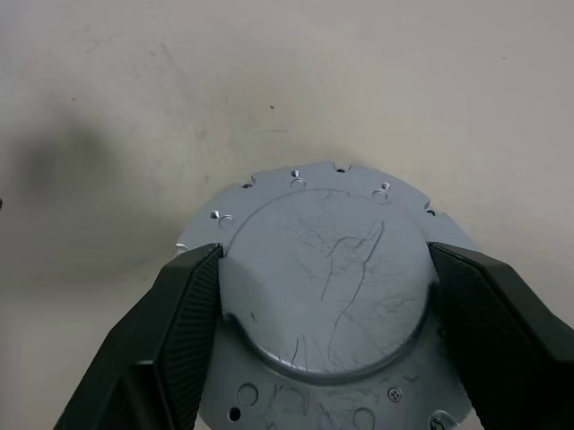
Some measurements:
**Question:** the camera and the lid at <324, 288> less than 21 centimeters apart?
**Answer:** yes

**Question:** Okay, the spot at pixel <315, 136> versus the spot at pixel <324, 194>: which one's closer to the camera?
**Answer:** When the spot at pixel <315, 136> and the spot at pixel <324, 194> are compared by distance to the camera, the closer is the spot at pixel <324, 194>.

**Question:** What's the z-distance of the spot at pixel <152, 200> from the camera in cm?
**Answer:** Along the camera's viewing axis, the spot at pixel <152, 200> is 13.8 centimeters out.

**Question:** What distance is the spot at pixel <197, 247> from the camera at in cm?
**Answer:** The spot at pixel <197, 247> appears at a camera distance of 9.2 centimeters.

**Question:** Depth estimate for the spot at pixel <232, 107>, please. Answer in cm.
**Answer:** From the lens, the spot at pixel <232, 107> is about 15.3 centimeters away.

